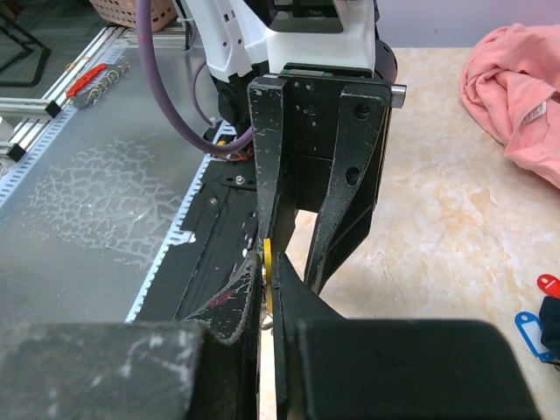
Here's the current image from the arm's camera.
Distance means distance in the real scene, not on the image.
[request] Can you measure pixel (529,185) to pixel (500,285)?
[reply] 0.15 m.
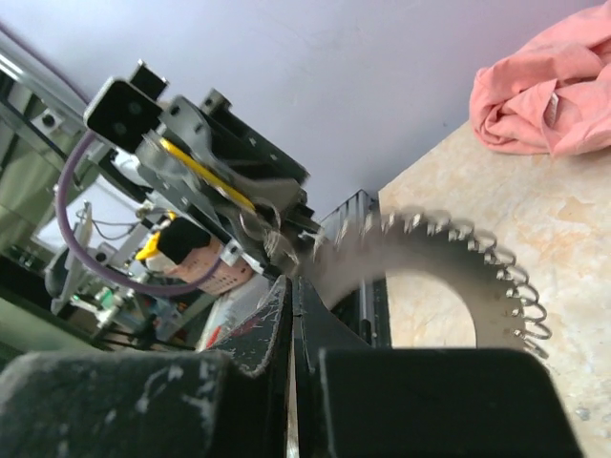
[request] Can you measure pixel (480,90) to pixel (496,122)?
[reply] 0.05 m.
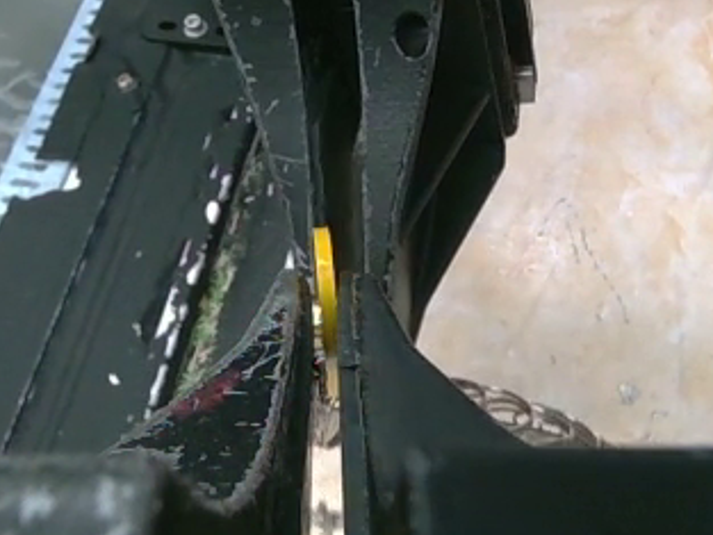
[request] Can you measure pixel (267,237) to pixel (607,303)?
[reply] 0.17 m.
